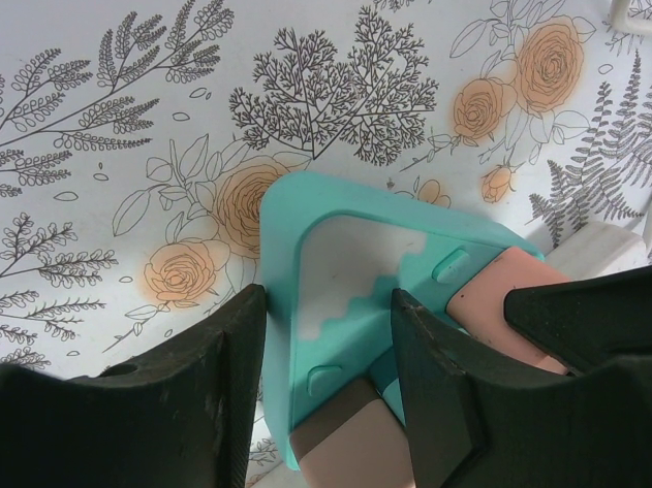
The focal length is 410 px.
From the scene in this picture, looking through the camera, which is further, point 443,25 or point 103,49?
point 443,25

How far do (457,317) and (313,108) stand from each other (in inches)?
3.95

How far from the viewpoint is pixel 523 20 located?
0.569 ft

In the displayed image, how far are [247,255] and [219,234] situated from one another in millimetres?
15

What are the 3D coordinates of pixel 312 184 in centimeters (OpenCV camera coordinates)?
(-0.5, -2.1, 14.2)

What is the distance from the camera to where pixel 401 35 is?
15.8 cm

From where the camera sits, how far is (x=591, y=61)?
0.194 meters

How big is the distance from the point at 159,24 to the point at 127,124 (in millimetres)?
34

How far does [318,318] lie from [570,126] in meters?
0.168

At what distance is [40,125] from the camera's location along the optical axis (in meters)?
0.128

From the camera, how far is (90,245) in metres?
0.147

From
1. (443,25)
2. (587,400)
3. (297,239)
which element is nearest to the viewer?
(587,400)

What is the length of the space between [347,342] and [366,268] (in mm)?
30

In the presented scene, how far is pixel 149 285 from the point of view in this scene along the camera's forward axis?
16.0 cm

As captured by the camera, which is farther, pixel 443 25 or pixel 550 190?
pixel 550 190

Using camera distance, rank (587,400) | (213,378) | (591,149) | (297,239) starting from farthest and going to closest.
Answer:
(591,149) → (297,239) → (213,378) → (587,400)

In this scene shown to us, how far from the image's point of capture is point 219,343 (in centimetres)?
9.1

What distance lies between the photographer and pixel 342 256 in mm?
128

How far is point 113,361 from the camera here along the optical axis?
0.166 meters

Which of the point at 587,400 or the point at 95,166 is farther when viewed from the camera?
the point at 95,166

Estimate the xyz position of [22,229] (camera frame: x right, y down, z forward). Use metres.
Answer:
(-0.104, -0.005, 0.137)

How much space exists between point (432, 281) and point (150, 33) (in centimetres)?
13.0

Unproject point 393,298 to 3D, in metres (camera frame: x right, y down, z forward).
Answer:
(0.022, 0.018, 0.134)
